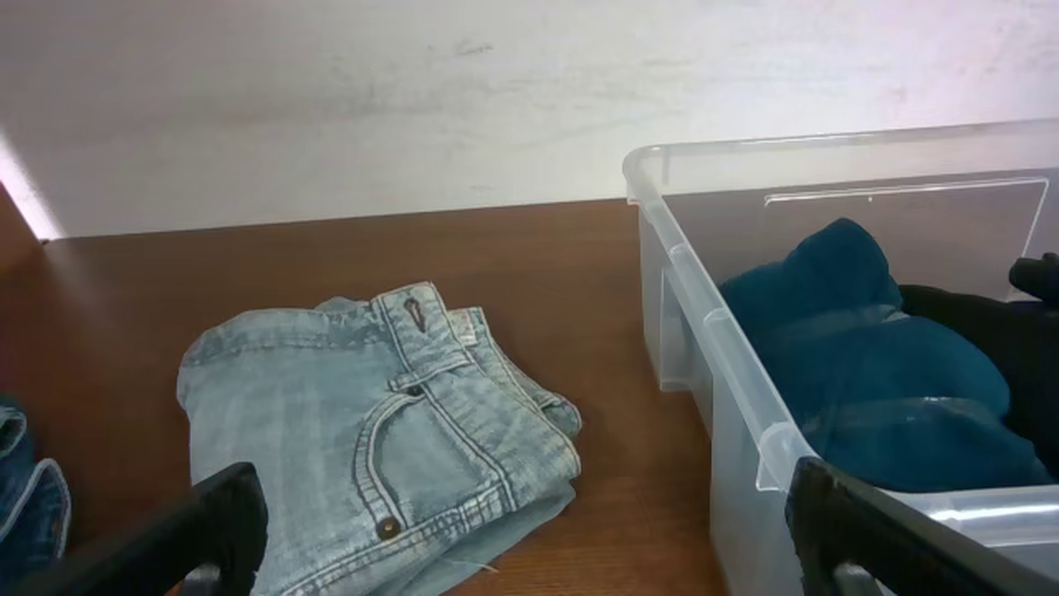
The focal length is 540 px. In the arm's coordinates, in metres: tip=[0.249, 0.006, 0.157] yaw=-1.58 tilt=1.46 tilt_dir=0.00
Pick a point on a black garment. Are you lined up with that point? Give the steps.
Black garment: at (1013, 328)
Where the gripper would land if lowered straight down: below the picture
Offset right in the picture: about 0.257 m
Offset up in the picture: about 0.174 m
Picture right, in the arm's axes = (cos(yaw), sin(yaw)) = (cos(-1.58), sin(-1.58)) = (-0.009, -1.000)
Picture up, in the arm's axes = (-sin(yaw), cos(yaw)) = (1.000, -0.009)
Move = offset right * picture right + offset up * picture up = 0.257 * (-0.009, -1.000) + 0.174 * (1.000, -0.009) = (0.172, -0.259) m
Target = tip + move = (0.249, 0.006) + (0.172, -0.259) = (0.421, -0.253) m
Distance to move = sqrt(0.172^2 + (-0.259)^2) = 0.311 m
Lined up (within 0.02 m)? 0.311 >= 0.02, so no
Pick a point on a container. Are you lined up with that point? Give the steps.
Container: at (943, 187)
Where the gripper would land if lowered straight down: below the picture
Offset right in the picture: about 0.273 m
Offset up in the picture: about 0.280 m
Picture right, in the arm's axes = (cos(yaw), sin(yaw)) = (cos(-1.58), sin(-1.58)) = (-0.009, -1.000)
Picture up, in the arm's axes = (-sin(yaw), cos(yaw)) = (1.000, -0.009)
Move = offset right * picture right + offset up * picture up = 0.273 * (-0.009, -1.000) + 0.280 * (1.000, -0.009) = (0.278, -0.276) m
Target = tip + move = (0.249, 0.006) + (0.278, -0.276) = (0.527, -0.270) m
Distance to move = sqrt(0.278^2 + (-0.276)^2) = 0.392 m
Lined up (within 0.02 m)? 0.392 >= 0.02, so no
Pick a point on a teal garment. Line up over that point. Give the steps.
Teal garment: at (857, 358)
Where the gripper would land if lowered straight down: below the picture
Offset right in the picture: about 0.157 m
Offset up in the picture: about 0.145 m
Picture right, in the arm's axes = (cos(yaw), sin(yaw)) = (cos(-1.58), sin(-1.58)) = (-0.009, -1.000)
Picture up, in the arm's axes = (-sin(yaw), cos(yaw)) = (1.000, -0.009)
Move = offset right * picture right + offset up * picture up = 0.157 * (-0.009, -1.000) + 0.145 * (1.000, -0.009) = (0.144, -0.158) m
Target = tip + move = (0.249, 0.006) + (0.144, -0.158) = (0.393, -0.152) m
Distance to move = sqrt(0.144^2 + (-0.158)^2) = 0.214 m
Lined up before moving (within 0.02 m)? 0.214 >= 0.02, so no
